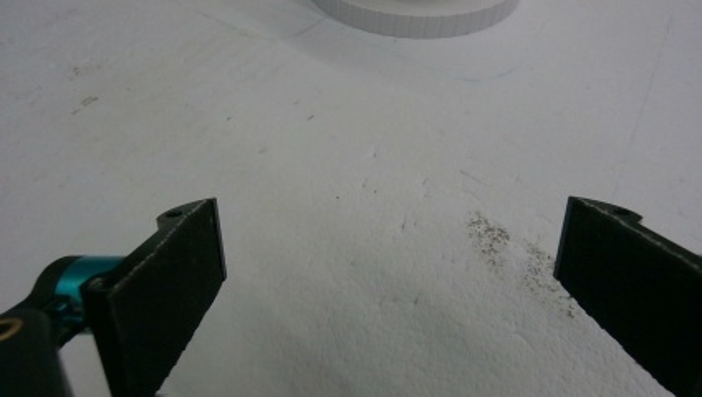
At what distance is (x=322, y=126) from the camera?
7.48 inches

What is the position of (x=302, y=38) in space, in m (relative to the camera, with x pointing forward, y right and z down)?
(0.235, -0.032, -0.104)

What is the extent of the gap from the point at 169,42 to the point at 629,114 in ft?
0.918

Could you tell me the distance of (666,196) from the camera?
0.541 ft

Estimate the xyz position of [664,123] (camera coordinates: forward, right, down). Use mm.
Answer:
(192, 169, -40)

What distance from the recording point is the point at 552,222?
157 millimetres

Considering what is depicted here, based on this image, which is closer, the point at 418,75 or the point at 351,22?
the point at 418,75

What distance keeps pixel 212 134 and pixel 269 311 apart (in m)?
0.101

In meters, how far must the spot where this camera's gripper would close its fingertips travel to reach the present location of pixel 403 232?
0.045

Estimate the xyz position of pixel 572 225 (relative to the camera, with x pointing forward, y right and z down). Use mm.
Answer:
(87, 54, 7)

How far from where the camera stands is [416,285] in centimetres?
14.1

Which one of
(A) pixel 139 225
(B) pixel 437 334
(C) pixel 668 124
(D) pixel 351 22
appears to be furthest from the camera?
(D) pixel 351 22

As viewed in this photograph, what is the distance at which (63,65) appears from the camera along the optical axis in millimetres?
220

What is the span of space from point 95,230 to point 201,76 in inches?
4.20

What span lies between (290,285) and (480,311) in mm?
73

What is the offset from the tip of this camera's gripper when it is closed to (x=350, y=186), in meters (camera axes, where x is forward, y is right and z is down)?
(0.056, -0.009, -0.012)

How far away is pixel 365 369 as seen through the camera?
124 millimetres

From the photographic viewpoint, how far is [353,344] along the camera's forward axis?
0.421 ft

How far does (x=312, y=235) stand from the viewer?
0.504 ft

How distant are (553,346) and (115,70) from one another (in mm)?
268

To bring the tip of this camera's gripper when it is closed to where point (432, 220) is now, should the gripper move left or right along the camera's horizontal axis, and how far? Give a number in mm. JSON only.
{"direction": "right", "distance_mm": 27}

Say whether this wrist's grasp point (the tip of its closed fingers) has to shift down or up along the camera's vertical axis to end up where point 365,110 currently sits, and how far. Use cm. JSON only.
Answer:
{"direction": "up", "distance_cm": 5.5}

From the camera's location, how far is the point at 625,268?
73mm

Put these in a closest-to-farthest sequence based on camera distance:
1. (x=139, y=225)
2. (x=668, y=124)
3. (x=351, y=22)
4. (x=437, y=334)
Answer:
(x=437, y=334), (x=139, y=225), (x=668, y=124), (x=351, y=22)

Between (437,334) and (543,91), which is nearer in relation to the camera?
(437,334)

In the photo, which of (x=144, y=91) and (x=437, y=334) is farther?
(x=144, y=91)

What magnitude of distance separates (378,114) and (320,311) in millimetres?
110
